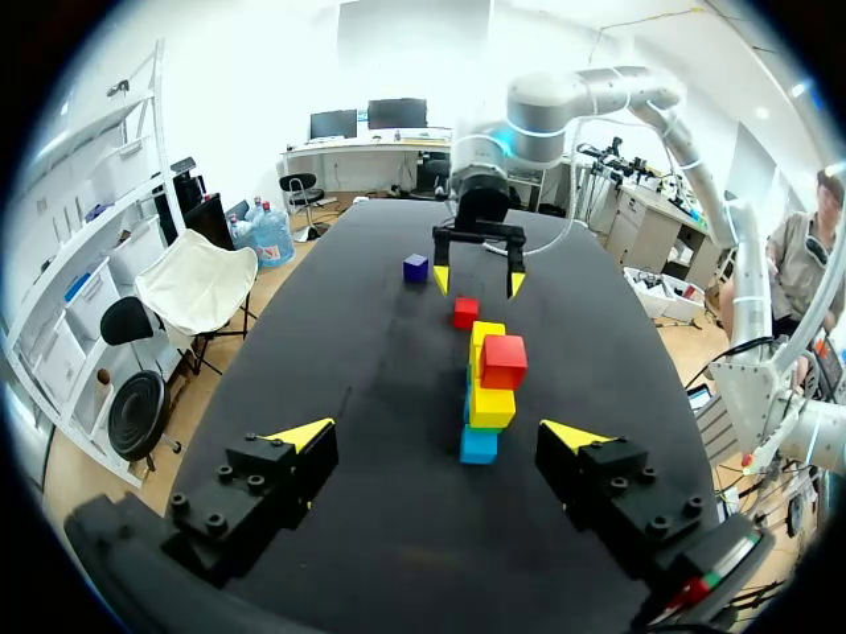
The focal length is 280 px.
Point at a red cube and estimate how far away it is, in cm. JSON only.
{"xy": [504, 350], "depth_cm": 20.2}
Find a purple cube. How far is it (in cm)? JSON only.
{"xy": [415, 267], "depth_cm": 44.1}
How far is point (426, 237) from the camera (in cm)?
57.9
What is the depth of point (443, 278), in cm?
36.9
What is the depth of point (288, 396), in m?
0.287
